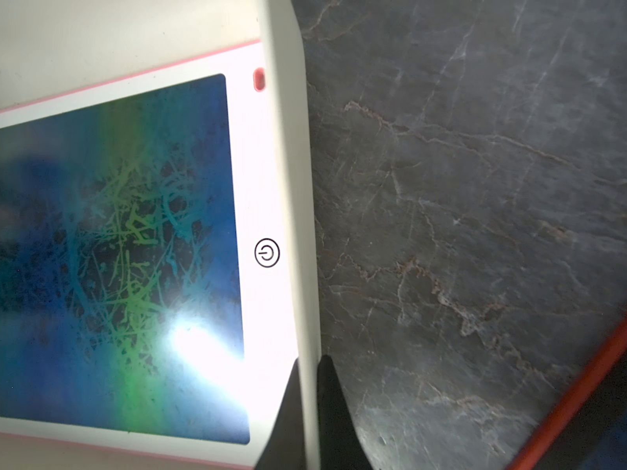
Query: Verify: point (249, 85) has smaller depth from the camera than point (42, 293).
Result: yes
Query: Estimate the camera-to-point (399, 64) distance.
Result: 125 mm
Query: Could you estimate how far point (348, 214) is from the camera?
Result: 130 mm
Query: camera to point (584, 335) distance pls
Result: 95 mm
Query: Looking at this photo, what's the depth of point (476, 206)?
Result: 110 mm
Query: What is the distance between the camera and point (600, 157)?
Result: 96 mm
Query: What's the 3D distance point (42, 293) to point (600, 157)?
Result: 283 mm
